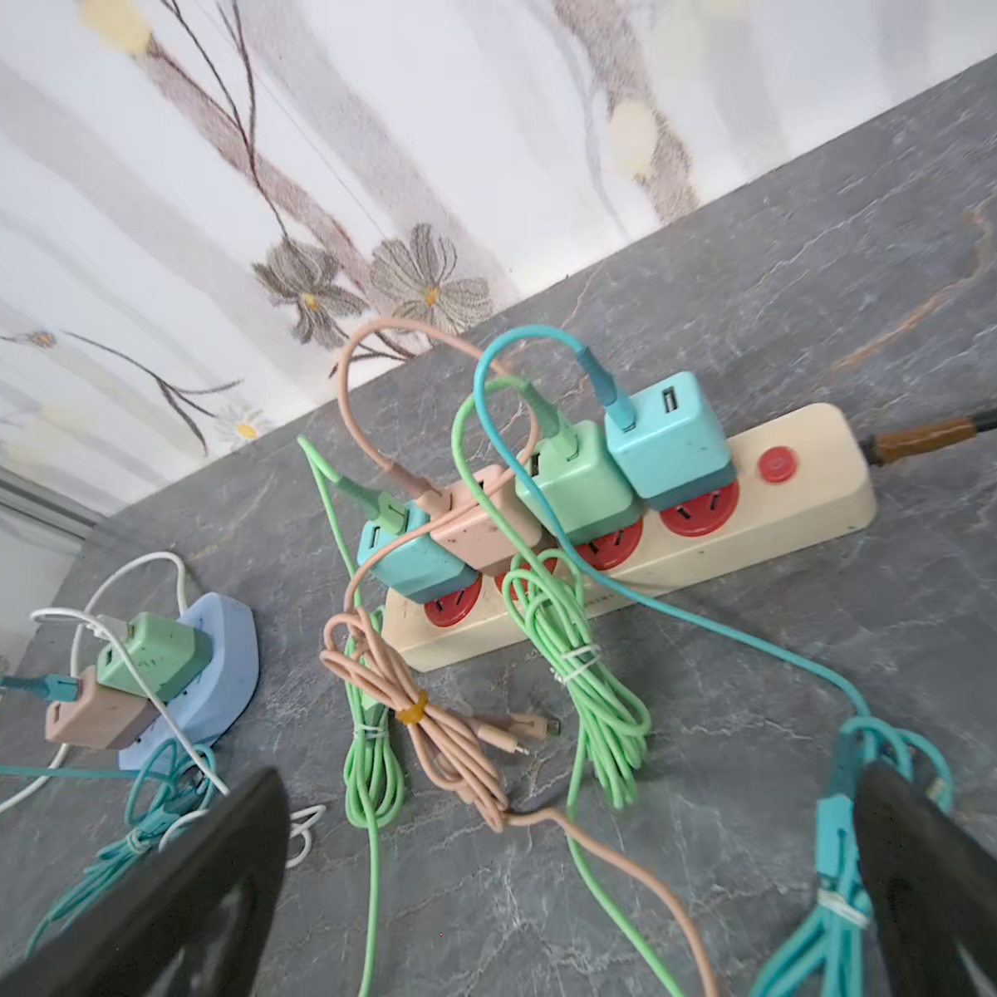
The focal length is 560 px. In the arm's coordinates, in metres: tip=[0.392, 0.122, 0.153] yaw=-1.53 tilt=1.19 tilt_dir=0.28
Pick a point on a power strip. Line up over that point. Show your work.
Power strip: at (803, 483)
Spot straight below the gripper: (779, 882)
Gap right in the picture ≈ 0.045 m
Gap up in the picture ≈ 0.120 m
Picture right, in the arm's axes = (cos(yaw), sin(yaw)) = (cos(-1.53), sin(-1.53)) = (0.041, -0.999)
Picture up, in the arm's axes = (-sin(yaw), cos(yaw)) = (0.999, 0.041)
Move = gap right × picture right + gap up × picture up = 0.045 × (0.041, -0.999) + 0.120 × (0.999, 0.041) = (0.122, -0.040) m
Goal = tip + move = (0.392, 0.122) + (0.122, -0.040) = (0.514, 0.082) m
Distance to move = √(0.122² + (-0.040)²) = 0.128 m
Already lined up (within 0.02 m)? 0.128 ≥ 0.02, so no
